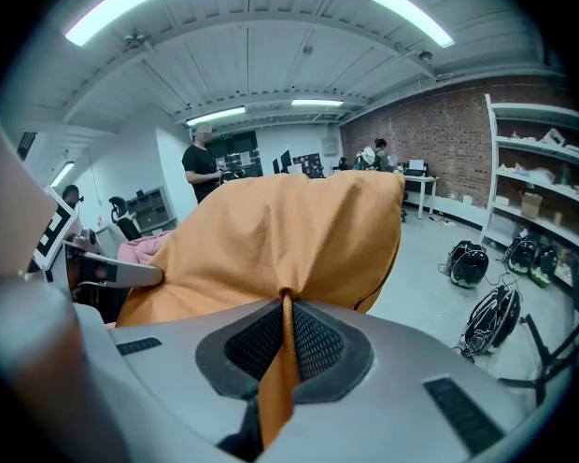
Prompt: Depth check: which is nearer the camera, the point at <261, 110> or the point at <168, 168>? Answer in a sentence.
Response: Of the point at <261, 110> and the point at <168, 168>, the shallower in depth is the point at <168, 168>.

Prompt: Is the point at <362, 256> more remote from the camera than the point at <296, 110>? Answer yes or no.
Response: No.

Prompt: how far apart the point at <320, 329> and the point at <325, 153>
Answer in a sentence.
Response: Measured point to point, the point at <320, 329> and the point at <325, 153> are 5.36 m apart.

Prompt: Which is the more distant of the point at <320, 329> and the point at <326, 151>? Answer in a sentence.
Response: Between the point at <320, 329> and the point at <326, 151>, the object deeper in the scene is the point at <326, 151>.

